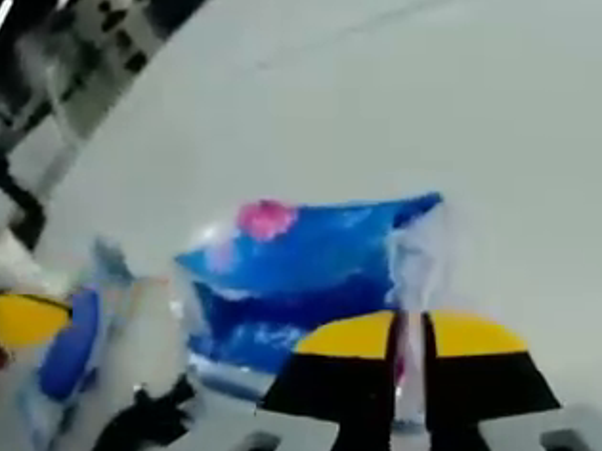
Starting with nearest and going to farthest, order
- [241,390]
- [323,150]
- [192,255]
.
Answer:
1. [241,390]
2. [192,255]
3. [323,150]

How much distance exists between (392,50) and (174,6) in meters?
3.563

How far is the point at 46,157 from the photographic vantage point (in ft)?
5.569

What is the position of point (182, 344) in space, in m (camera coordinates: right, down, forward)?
(-0.073, 0.073, 0.231)

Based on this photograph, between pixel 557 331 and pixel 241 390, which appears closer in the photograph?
pixel 557 331

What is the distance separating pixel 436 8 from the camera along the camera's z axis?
11.43 inches

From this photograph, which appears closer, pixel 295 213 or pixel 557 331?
pixel 557 331

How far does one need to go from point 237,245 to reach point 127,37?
4.307m

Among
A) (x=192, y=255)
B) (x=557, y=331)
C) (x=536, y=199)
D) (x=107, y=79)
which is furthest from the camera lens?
(x=107, y=79)

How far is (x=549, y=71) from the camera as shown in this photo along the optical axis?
7.16 inches

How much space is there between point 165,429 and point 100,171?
458 mm

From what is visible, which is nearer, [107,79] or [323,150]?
[323,150]

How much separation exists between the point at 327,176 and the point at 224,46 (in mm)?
420

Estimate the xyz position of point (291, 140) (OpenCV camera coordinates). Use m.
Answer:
(-0.007, -0.061, 0.289)

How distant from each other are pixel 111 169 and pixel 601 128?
1.786 feet

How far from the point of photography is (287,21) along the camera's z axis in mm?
478

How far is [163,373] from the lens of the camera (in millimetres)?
226

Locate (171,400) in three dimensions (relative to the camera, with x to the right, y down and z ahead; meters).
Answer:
(-0.071, 0.093, 0.193)

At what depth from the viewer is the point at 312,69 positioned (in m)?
0.344

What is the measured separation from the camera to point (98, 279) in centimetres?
32.0

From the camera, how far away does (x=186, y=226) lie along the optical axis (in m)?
0.304

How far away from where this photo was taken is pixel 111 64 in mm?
3739

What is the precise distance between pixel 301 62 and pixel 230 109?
8.5 centimetres
